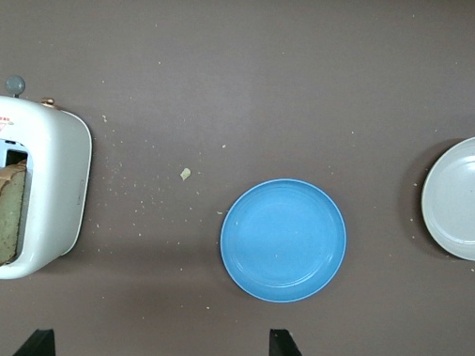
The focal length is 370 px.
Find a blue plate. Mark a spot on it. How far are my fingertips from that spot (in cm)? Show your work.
Where the fingertips would meet: at (163, 337), depth ≈ 16.4 cm
Blue plate: at (283, 230), depth ≈ 58.7 cm
Forward = object depth - fingertip depth = 58.7 - 16.4 = 42.3 cm
Right of the fingertips ≈ 16.8 cm
Down from the fingertips ≈ -1.2 cm
Total distance = √(forward² + right² + down²) = √(42.3² + 16.8² + (-1.2)²) = 45.5 cm
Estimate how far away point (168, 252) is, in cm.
60.0
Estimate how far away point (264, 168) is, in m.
0.58
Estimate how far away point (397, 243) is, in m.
0.59
